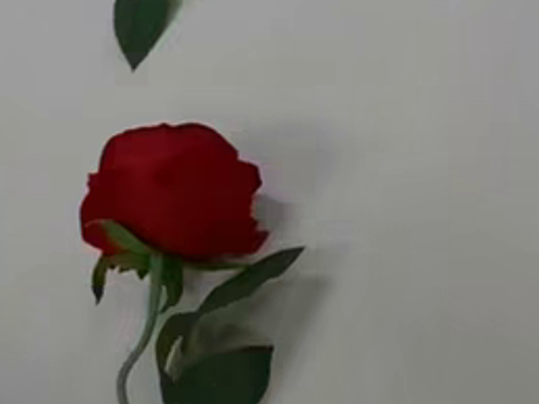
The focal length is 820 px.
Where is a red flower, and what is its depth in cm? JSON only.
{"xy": [186, 192], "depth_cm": 37.0}
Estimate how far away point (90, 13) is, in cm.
59.9
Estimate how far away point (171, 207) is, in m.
0.370
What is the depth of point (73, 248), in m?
0.501
